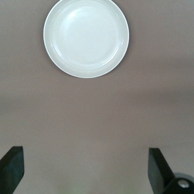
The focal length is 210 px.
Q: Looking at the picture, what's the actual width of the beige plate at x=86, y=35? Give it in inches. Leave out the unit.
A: 7.8
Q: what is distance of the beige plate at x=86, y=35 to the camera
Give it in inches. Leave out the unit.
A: 20.1
